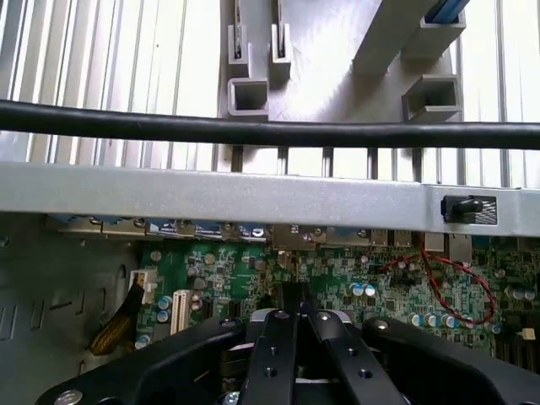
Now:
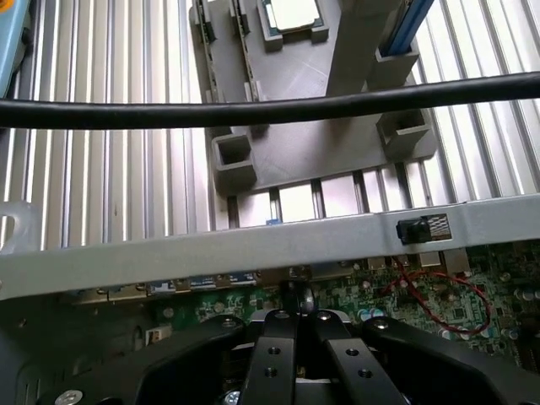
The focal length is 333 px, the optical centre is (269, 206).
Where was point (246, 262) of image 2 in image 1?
[269, 214]
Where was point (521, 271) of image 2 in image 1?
[516, 270]
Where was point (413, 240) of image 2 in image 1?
[456, 220]
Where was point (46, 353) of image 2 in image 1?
[27, 278]
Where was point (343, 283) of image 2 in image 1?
[340, 255]
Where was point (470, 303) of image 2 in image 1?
[460, 293]
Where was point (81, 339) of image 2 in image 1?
[64, 269]
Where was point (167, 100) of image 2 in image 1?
[182, 29]
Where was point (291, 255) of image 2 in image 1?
[324, 213]
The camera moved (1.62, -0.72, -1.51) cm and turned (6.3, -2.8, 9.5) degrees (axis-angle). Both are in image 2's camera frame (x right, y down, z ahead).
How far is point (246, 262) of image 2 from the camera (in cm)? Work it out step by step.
In image 1: (269, 214)
Lens distortion: small
Without the rotation = (269, 214) rotated by (-6.3, 2.8, -9.5) degrees = (290, 249)
Parallax in x = 290 − 246 = 44 px
Pixels from centre = 290 − 269 = 21 px
Depth = (focal length × move right − pixels from centre × move ahead) / parallax = (333 × 1.62 − 21 × (-1.51)) / 44 = (539.46 − (-31.71)) / 44 = 571.17 / 44 = 13.0 cm
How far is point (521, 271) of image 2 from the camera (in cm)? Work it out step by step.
In image 1: (516, 270)
Lens distortion: small
Without the rotation = (516, 270) rotated by (-6.3, 2.8, -9.5) degrees = (559, 266)
Parallax in x = 559 − 521 = 38 px
Pixels from centre = 559 − 269 = 290 px
Depth = (focal length × move right − pixels from centre × move ahead) / parallax = (333 × 1.62 − 290 × (-1.51)) / 38 = (539.46 − (-437.9)) / 38 = 977.36 / 38 = 25.7 cm
